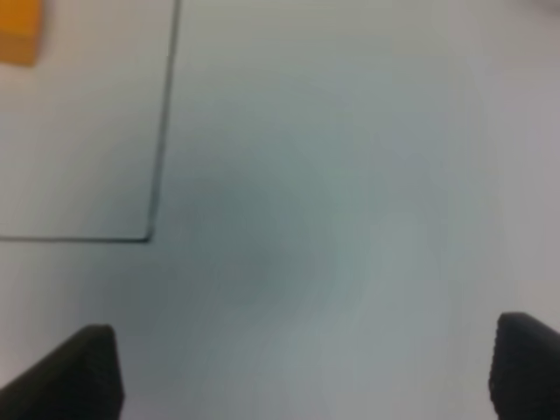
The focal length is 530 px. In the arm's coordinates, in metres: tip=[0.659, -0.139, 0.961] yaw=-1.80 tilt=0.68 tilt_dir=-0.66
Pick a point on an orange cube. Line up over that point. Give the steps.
Orange cube: at (17, 30)
Spot straight below the gripper: (160, 333)
Error right in the image ≈ -0.083 m
Error up in the image ≈ 0.151 m
Image right, in the arm's axes = (cos(yaw), sin(yaw)) = (cos(-1.80), sin(-1.80)) = (-0.227, -0.974)
Image up, in the arm's axes = (-sin(yaw), cos(yaw)) = (0.974, -0.227)
Move = error right × image right + error up × image up = -0.083 × (-0.227, -0.974) + 0.151 × (0.974, -0.227) = (0.166, 0.047) m
New position = tip + move = (0.659, -0.139) + (0.166, 0.047) = (0.825, -0.092) m
Distance to move = √(0.166² + 0.047²) = 0.173 m
Already lined up (within 0.02 m)? 0.173 ≥ 0.02, so no
